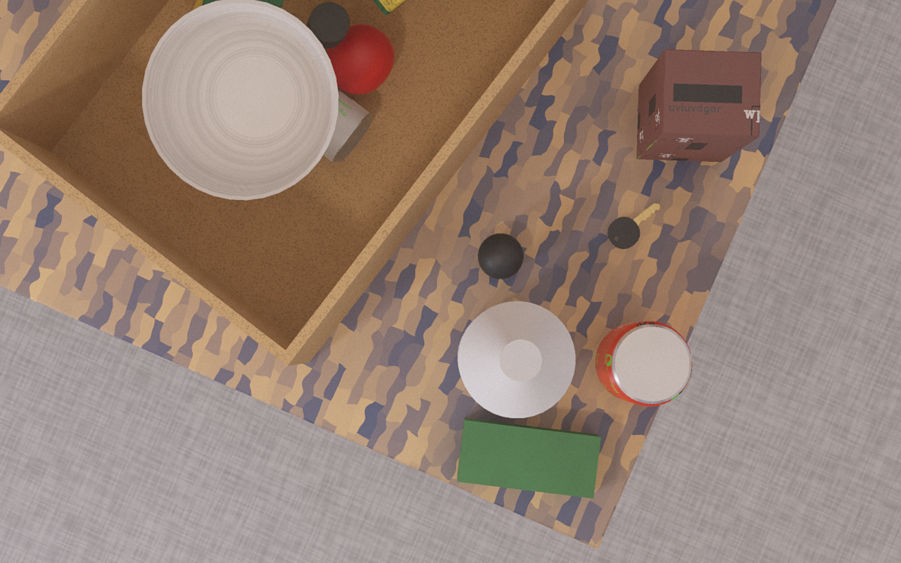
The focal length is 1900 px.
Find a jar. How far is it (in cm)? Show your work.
Location: (644, 363)
Edge pixels: (644, 321), (644, 405)
Size in pixels = 405 - 321 = 84 px
True size ≈ 6.6 cm
Distance from the camera = focal length * true size / size in pixels = 1900 * 6.6 / 84 = 149.3 cm
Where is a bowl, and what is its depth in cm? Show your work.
Location: (240, 99)
Edge pixels: (142, 99), (338, 99)
Size in pixels = 338 - 142 = 196 px
True size ≈ 15.3 cm
Distance from the camera = focal length * true size / size in pixels = 1900 * 15.3 / 196 = 148.3 cm
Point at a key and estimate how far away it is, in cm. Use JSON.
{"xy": [628, 229], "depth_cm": 166.3}
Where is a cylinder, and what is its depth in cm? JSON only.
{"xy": [329, 24], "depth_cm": 158.5}
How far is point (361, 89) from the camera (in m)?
1.62
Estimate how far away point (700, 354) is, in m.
2.32
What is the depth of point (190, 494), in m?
2.32
